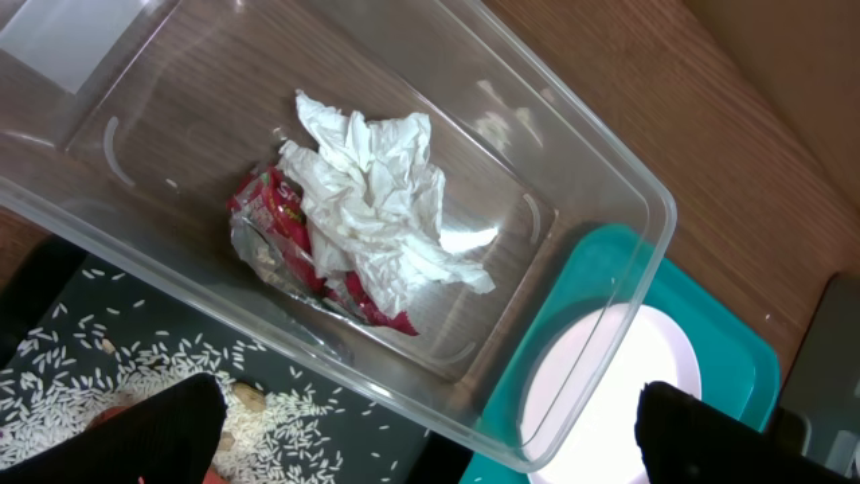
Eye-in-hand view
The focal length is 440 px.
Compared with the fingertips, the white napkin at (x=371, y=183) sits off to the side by 3.6 centimetres to the left.
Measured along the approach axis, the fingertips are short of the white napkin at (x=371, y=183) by 18.5 centimetres.
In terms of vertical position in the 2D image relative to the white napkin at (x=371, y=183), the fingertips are further down.
